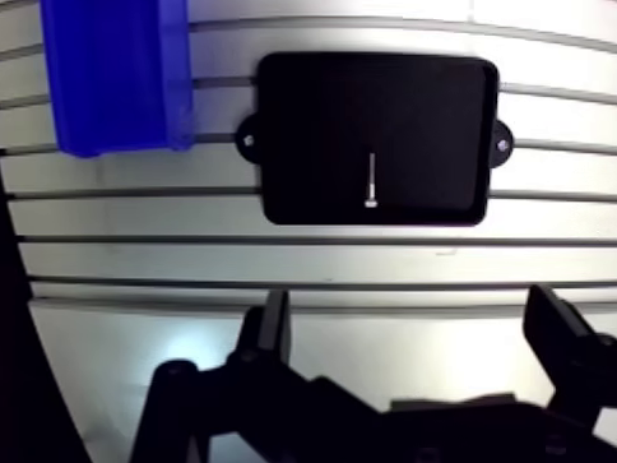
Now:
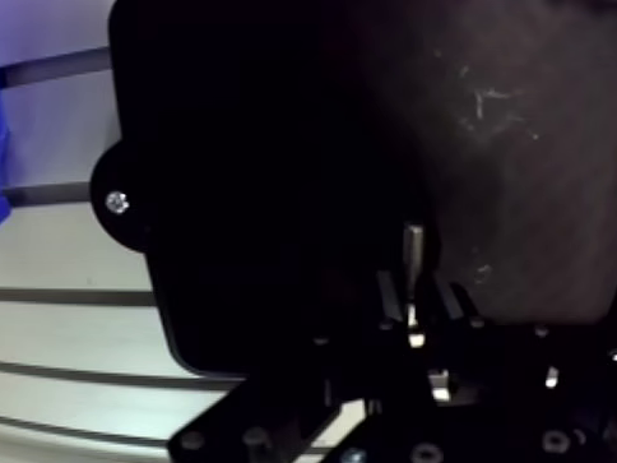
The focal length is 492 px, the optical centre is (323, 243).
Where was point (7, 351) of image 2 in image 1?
[158, 227]
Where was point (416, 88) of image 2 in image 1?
[372, 99]
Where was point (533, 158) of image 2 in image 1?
[421, 127]
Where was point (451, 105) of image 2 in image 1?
[386, 105]
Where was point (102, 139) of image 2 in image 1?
[242, 113]
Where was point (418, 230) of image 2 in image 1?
[373, 155]
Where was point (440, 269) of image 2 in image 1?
[384, 174]
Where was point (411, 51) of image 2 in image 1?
[370, 85]
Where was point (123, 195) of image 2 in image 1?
[252, 137]
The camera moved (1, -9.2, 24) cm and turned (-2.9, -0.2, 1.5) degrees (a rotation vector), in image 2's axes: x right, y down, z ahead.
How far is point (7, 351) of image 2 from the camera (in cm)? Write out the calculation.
Same point in image 1: (158, 227)
Lens distortion: too large to triangulate
Depth ≈ 21.7 cm
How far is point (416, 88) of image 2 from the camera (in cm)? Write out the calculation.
Same point in image 1: (372, 99)
Lens distortion: too large to triangulate
Depth ≈ 14.7 cm
